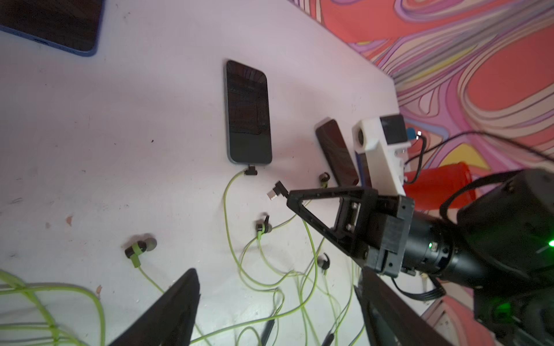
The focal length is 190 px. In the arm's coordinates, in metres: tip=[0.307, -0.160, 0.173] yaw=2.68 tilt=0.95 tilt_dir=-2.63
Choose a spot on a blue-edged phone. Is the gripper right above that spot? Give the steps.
Blue-edged phone: pixel (60, 24)
Where the gripper would land: (190, 250)
Gap right in the image ≈ -0.138 m
Gap up in the image ≈ 0.195 m
Image right, in the arm's axes = (cos(yaw), sin(yaw)) = (cos(2.68), sin(2.68)) = (-0.895, 0.445)
Image up, in the arm's axes = (-sin(yaw), cos(yaw)) = (-0.445, -0.895)
Move = gap right × image right + gap up × image up = -0.138 × (-0.895, 0.445) + 0.195 × (-0.445, -0.895) = (0.037, -0.236) m
Target = tip + move = (0.307, -0.160) + (0.037, -0.236) = (0.344, -0.396) m
Distance to move = √(0.037² + (-0.236)²) = 0.239 m
Lined up (within 0.02 m)? 0.239 ≥ 0.02, so no
